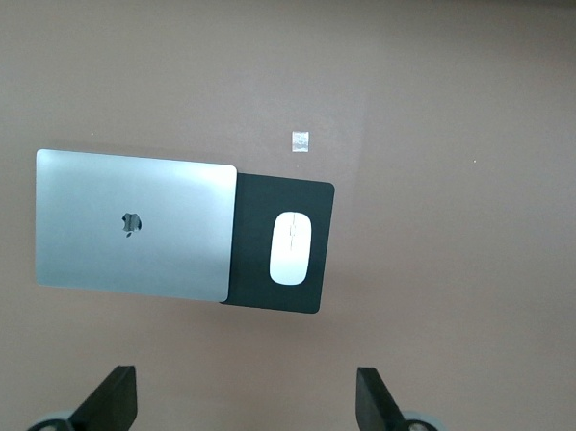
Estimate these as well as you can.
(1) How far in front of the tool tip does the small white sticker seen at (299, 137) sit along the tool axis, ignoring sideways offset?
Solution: approximately 41.0 cm
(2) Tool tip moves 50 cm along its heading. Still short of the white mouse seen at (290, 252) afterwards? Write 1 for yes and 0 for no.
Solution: 0
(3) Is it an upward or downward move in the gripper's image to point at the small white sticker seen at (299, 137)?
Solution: up
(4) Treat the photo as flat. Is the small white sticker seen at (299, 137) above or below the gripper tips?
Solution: above
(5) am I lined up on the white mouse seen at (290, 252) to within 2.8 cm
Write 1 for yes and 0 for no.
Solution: 0
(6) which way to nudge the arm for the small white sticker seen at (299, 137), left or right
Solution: right
